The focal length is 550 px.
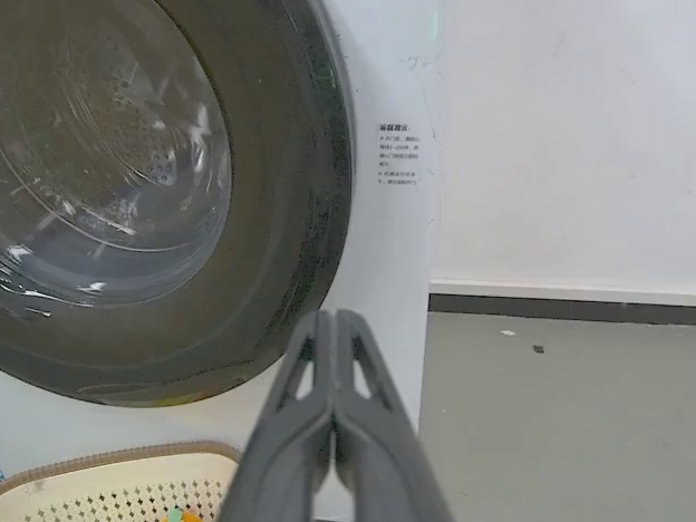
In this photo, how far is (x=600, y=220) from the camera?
95.3 centimetres

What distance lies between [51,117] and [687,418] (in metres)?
0.92

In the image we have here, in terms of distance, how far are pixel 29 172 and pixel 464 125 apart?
64.5cm

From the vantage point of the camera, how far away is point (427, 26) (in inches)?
14.75

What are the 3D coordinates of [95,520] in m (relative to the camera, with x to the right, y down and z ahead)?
(-0.283, 0.290, 0.580)

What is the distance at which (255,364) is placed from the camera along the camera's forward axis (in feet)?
1.53

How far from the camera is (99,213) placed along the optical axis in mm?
526

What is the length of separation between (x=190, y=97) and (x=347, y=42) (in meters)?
0.14

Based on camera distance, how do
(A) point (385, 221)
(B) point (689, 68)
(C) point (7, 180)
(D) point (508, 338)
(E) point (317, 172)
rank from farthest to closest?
(D) point (508, 338)
(B) point (689, 68)
(C) point (7, 180)
(A) point (385, 221)
(E) point (317, 172)

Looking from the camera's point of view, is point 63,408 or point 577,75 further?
point 577,75

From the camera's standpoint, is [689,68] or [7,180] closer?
[7,180]

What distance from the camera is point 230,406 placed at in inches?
21.96

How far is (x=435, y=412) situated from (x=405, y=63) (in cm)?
59.1

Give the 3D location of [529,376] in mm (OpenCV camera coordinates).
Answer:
(299, 192, 911)

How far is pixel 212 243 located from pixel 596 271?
760 millimetres

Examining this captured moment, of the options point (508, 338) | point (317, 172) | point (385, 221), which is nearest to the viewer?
point (317, 172)

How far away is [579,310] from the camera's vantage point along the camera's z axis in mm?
1029

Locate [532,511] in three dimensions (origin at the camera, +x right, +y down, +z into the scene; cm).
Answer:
(23.1, 31.5, 67.7)

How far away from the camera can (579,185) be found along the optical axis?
0.93 meters

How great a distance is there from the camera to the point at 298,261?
1.364 ft

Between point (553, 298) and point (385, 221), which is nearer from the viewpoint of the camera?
point (385, 221)

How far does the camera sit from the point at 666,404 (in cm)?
84.3

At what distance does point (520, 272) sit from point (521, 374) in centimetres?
19.6
